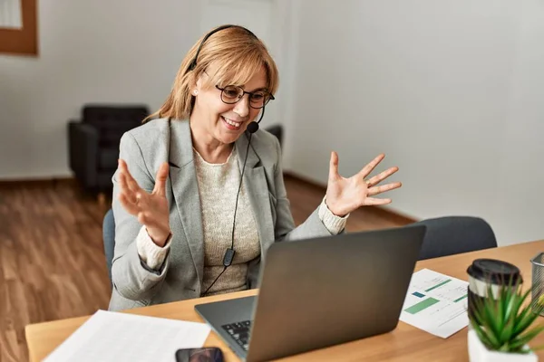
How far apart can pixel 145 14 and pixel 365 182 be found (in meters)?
5.06

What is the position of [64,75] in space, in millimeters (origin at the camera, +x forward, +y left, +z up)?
(5660, 2143, 1092)

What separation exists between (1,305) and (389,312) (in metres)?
2.47

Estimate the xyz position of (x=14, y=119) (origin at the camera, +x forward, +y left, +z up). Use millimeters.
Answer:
(5520, 2592, 626)

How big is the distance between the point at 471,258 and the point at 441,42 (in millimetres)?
3233

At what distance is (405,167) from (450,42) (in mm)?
1144

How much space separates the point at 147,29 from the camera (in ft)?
19.6

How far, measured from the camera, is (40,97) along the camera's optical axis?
5.59 meters

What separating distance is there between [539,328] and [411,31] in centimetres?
421

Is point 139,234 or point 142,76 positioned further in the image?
point 142,76

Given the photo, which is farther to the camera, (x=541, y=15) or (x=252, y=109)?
(x=541, y=15)

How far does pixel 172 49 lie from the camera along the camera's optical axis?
20.2 ft

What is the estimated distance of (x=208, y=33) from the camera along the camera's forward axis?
4.91ft

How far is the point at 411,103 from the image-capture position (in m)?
4.77

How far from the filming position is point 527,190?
3.81 metres

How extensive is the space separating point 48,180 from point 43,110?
74 centimetres

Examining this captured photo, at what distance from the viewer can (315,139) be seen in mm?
6203

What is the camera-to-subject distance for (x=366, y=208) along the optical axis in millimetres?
5422

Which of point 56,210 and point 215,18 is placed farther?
point 215,18

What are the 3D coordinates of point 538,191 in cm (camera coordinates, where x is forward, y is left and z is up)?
(374, -182, -7)

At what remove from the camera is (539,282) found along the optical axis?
1.26 m

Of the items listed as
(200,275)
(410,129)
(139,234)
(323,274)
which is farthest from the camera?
(410,129)

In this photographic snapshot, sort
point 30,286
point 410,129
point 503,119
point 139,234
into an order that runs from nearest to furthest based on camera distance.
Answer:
point 139,234 → point 30,286 → point 503,119 → point 410,129
